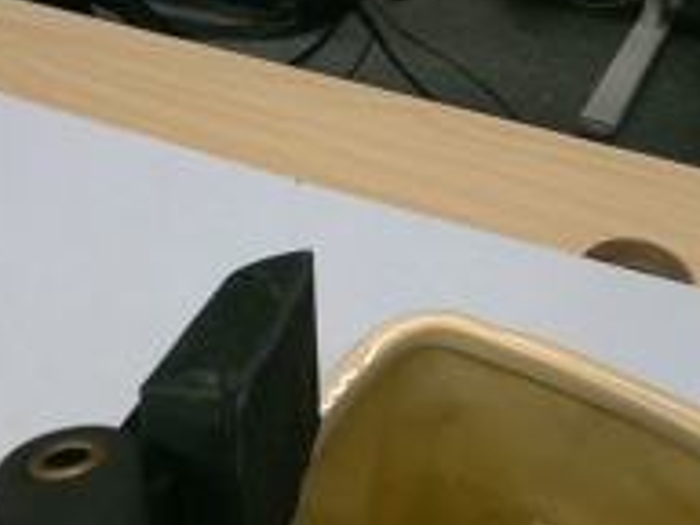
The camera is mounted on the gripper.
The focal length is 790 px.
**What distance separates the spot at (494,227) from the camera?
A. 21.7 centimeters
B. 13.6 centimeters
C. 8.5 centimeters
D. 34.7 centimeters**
D

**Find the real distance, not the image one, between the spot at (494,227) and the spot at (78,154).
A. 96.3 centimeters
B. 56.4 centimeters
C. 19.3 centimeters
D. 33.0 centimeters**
C

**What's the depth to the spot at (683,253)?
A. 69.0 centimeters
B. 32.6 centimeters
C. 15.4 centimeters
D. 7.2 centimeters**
B

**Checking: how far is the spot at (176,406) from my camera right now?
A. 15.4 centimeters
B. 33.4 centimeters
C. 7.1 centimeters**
C

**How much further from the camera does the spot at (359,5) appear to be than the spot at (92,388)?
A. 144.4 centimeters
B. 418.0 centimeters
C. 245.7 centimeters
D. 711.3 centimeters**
A

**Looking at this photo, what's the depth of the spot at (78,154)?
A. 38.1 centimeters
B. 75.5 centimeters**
A

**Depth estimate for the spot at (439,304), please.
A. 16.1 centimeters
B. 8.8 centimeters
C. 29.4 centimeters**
C

